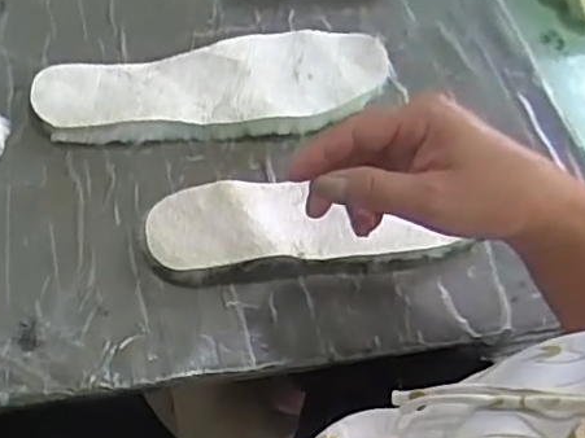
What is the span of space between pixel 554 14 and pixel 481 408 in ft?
2.007

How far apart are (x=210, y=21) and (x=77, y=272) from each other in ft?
0.905

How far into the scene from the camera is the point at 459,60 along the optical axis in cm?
68.7

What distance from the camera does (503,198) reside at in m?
0.400

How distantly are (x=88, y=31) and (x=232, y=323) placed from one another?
30.4 cm

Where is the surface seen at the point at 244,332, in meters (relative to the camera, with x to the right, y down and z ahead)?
(-0.034, 0.077, 0.500)

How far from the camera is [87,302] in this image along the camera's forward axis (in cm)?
49.1

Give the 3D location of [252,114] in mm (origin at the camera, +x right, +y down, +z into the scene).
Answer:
(-34, -79, 582)

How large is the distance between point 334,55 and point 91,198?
0.767ft

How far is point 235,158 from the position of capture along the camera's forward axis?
1.924 ft

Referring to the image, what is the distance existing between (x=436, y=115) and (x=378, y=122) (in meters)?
0.029

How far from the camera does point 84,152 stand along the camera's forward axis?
561mm

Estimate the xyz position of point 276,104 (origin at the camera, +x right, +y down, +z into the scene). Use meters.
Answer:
(-0.016, -0.089, 0.598)

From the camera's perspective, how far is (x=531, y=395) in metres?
0.282

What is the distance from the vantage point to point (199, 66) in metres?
0.606

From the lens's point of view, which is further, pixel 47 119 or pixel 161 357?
pixel 47 119

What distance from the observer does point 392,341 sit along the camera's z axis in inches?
20.42

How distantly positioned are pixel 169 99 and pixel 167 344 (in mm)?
200

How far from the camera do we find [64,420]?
518mm
